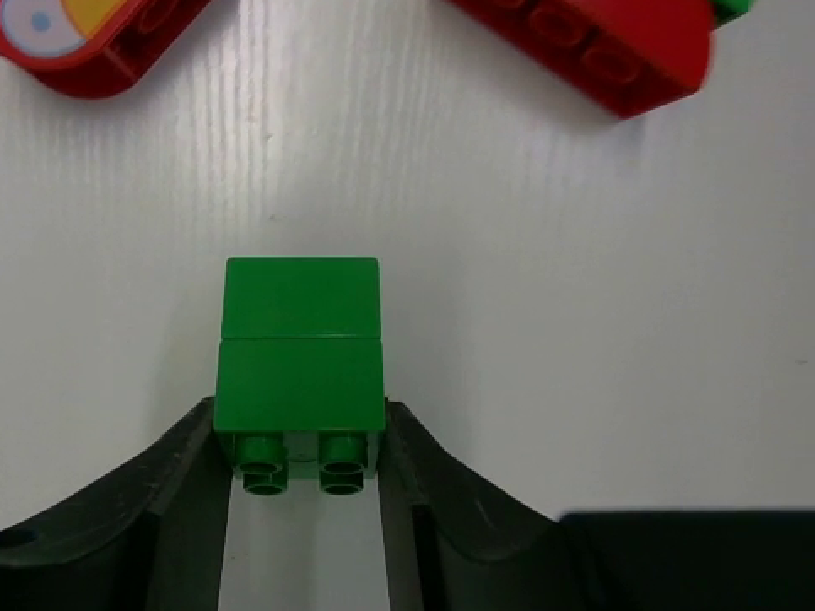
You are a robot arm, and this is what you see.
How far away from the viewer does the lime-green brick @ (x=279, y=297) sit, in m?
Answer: ~0.13m
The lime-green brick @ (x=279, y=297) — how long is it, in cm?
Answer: ~3cm
